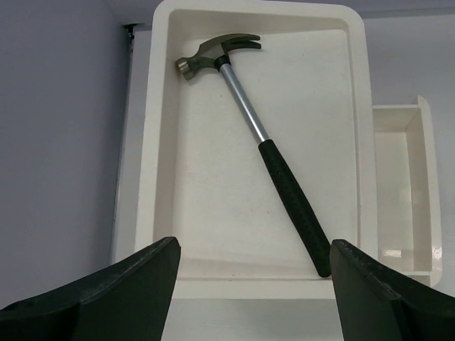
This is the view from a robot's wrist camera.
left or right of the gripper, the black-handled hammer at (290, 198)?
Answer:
That's right.
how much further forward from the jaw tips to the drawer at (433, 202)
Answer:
The drawer at (433, 202) is 20.4 cm ahead.
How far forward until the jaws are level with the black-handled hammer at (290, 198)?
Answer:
10.0 cm along the approach axis.
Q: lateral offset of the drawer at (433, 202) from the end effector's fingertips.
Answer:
It comes to 23.1 cm right.
